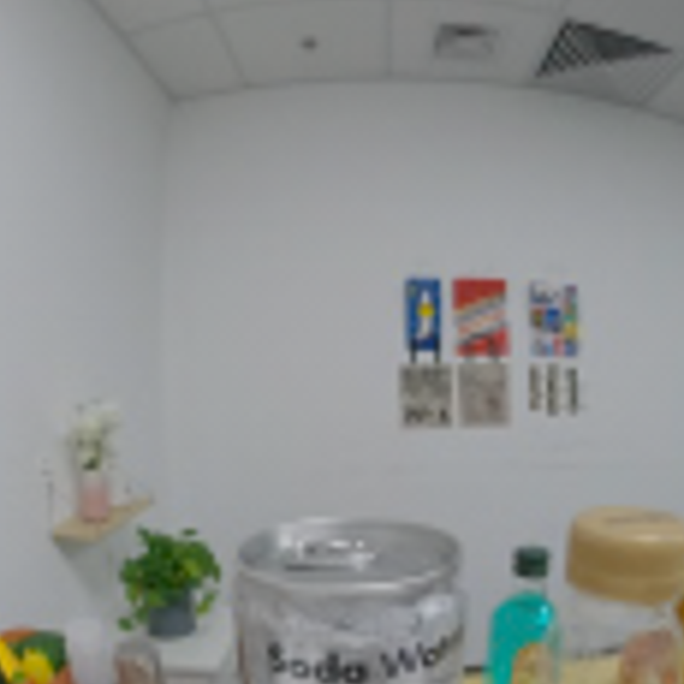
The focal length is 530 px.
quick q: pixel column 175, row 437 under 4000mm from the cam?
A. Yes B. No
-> A.
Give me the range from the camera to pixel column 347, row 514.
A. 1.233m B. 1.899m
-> B.
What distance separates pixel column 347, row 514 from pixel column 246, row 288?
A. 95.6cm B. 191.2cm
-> A.
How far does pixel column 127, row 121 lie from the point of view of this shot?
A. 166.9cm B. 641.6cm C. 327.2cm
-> A.
